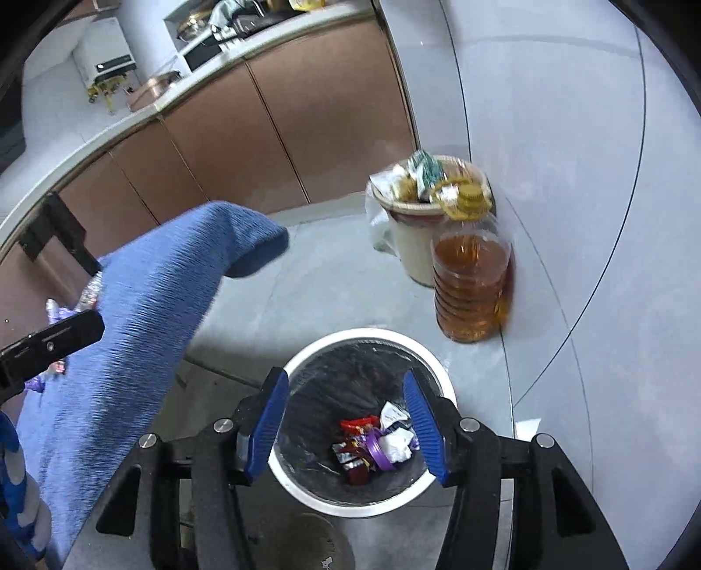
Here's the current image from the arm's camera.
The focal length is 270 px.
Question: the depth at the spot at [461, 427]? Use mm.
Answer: Roughly 71 mm

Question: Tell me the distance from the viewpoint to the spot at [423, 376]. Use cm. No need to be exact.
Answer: Roughly 11 cm

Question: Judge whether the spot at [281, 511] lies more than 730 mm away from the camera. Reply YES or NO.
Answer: NO

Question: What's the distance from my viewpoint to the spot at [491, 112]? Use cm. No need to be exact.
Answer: Roughly 35 cm

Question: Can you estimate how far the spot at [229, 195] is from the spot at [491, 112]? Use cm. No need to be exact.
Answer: Roughly 103 cm

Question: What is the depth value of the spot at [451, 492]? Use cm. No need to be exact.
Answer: Roughly 40 cm

